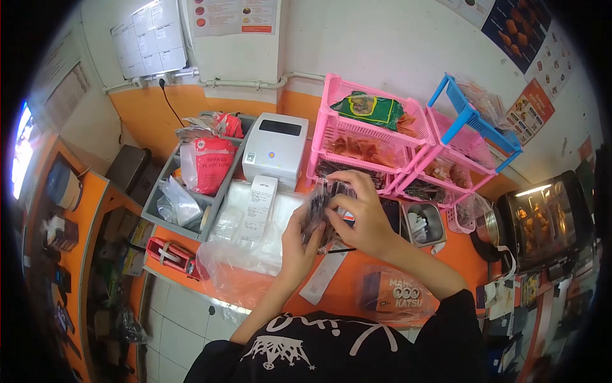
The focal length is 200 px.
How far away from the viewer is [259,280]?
1.656 ft

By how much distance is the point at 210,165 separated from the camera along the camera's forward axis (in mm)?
486

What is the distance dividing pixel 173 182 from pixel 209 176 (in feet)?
0.43

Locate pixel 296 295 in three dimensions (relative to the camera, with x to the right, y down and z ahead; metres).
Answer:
(-0.040, 0.294, 0.505)

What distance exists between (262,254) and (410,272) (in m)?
0.42

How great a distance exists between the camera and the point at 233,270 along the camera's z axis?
0.44 meters

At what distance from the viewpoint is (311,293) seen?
0.49 m

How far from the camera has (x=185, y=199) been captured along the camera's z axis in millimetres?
513

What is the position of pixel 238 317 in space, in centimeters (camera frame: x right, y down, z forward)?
(-19.6, 34.1, 42.9)

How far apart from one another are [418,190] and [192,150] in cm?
77.3

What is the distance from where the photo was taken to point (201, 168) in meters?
0.46

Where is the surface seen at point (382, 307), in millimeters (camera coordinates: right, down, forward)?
(189, 299, 420)

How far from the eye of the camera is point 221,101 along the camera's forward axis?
2.288 feet

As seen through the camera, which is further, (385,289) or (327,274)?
(327,274)

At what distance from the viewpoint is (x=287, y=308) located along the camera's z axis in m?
0.45

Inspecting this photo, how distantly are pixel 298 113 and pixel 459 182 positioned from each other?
751mm

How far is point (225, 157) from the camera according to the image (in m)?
0.54

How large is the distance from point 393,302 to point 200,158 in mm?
646

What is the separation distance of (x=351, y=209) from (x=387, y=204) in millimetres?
461
